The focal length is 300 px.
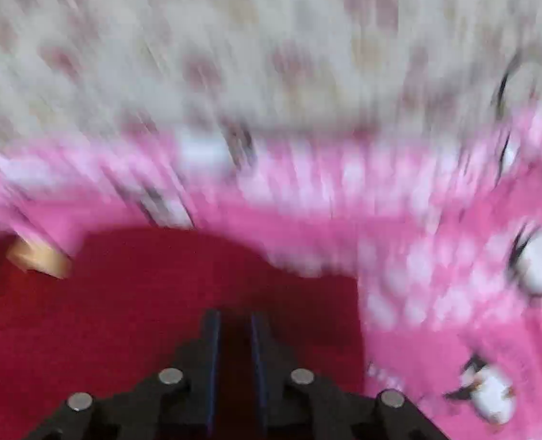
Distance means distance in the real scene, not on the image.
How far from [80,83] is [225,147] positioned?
4.93 inches

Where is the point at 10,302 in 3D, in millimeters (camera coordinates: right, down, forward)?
(-165, 50, 127)

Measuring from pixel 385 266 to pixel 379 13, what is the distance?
18.1cm

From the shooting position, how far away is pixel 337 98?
0.571 feet

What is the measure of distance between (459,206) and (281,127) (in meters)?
0.133

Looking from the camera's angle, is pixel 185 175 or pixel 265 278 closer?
pixel 265 278

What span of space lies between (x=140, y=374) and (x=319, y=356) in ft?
0.254

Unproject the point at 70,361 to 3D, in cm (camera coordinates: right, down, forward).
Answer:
(-9.4, 6.6, 10.4)

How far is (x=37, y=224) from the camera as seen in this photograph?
0.171 metres

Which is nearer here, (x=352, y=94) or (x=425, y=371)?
(x=425, y=371)

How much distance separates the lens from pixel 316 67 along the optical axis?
0.567 feet

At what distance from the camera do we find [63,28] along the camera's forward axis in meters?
0.163

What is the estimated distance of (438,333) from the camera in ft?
0.412

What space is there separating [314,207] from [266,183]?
1.44 inches

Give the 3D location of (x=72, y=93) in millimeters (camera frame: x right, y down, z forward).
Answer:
(-143, -99, 168)

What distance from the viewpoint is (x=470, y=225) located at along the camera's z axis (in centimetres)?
16.6

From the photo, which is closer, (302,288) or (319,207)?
(302,288)

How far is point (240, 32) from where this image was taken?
0.558 ft

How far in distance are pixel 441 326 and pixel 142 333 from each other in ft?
0.490

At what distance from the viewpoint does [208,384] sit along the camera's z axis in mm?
73

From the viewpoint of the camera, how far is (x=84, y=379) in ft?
0.323
